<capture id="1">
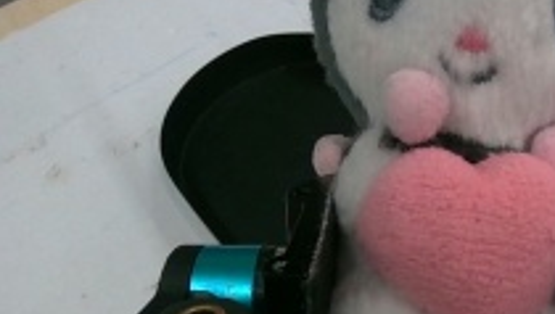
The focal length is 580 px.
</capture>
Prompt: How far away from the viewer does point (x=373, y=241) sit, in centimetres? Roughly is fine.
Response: Close to 6 centimeters.

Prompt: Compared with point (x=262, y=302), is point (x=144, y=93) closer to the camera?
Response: no

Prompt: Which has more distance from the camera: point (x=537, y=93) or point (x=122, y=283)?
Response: I'd go with point (x=122, y=283).

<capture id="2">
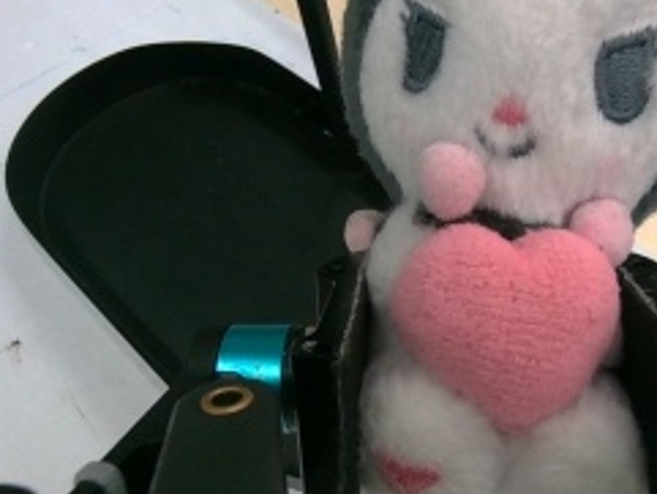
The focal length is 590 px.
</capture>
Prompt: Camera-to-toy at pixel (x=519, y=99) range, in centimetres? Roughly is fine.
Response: The depth is 6 centimeters.

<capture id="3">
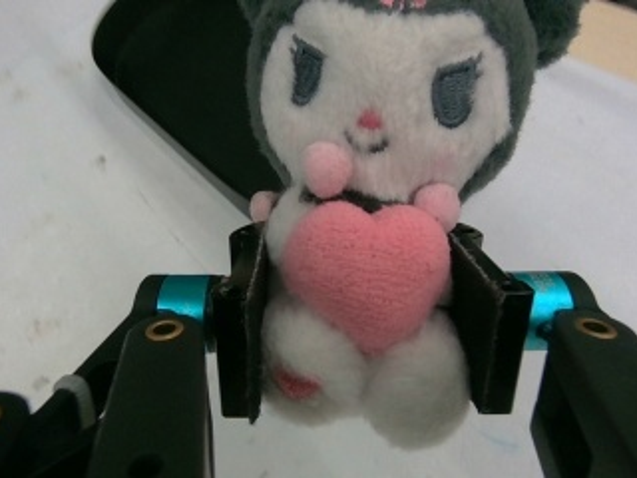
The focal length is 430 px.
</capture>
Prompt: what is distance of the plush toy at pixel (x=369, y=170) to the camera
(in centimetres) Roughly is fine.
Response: Depth: 6 centimeters.

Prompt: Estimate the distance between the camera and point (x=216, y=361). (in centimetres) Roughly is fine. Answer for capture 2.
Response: Point (x=216, y=361) sits about 8 centimeters away.

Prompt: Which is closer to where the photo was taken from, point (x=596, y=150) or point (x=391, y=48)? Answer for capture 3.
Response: Point (x=391, y=48) is closest.

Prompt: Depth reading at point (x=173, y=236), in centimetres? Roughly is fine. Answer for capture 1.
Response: I'd say 36 centimeters.

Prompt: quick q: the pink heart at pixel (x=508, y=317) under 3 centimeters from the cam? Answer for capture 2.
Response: no

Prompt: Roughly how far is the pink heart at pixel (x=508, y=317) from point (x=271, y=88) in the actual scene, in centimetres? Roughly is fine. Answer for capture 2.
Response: About 33 centimeters, straight-line.

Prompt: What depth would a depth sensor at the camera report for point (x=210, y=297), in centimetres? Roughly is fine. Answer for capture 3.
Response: Point (x=210, y=297) sits about 8 centimeters away.

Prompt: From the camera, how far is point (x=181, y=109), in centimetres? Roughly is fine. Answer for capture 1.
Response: Roughly 40 centimeters from the viewpoint.

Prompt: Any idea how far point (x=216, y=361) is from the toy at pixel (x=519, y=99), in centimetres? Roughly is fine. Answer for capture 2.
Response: The distance is about 5 centimeters.

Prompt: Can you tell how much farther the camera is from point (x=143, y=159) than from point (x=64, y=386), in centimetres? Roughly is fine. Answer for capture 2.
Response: Depth difference is 7 centimeters.

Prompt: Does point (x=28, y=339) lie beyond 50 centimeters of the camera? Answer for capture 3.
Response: no

